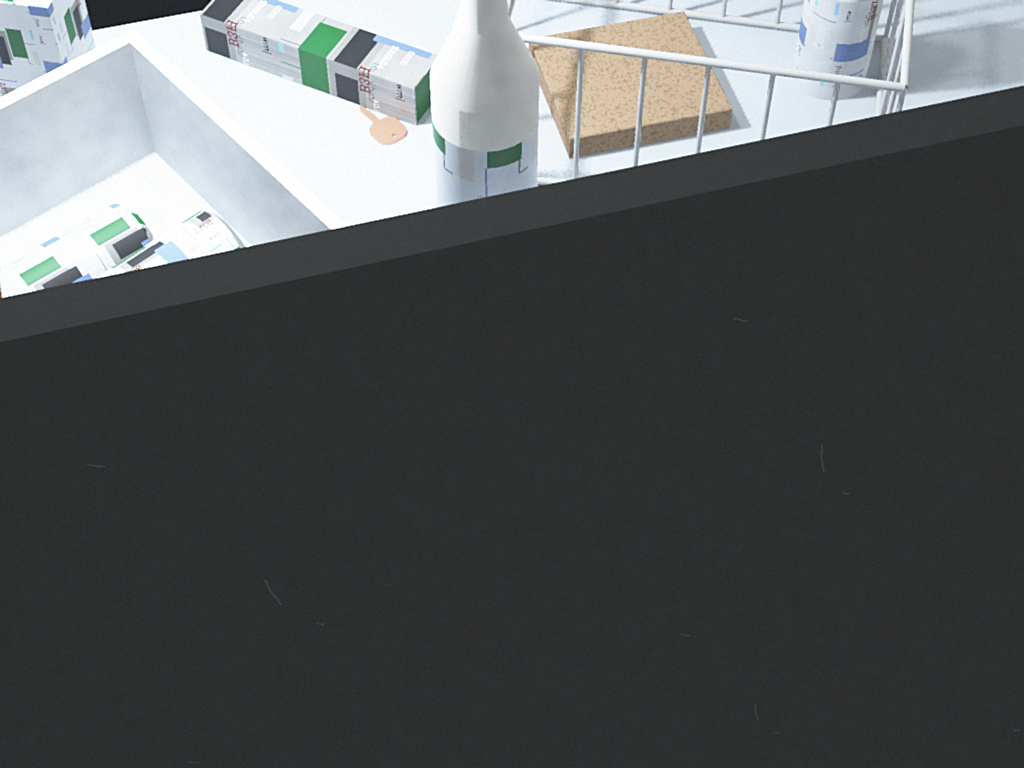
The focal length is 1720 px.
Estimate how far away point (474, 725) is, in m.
0.92
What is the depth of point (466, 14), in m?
1.13
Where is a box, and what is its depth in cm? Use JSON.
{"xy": [322, 54], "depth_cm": 141.3}
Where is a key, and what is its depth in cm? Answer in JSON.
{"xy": [385, 128], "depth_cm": 141.6}
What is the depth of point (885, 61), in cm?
143.0
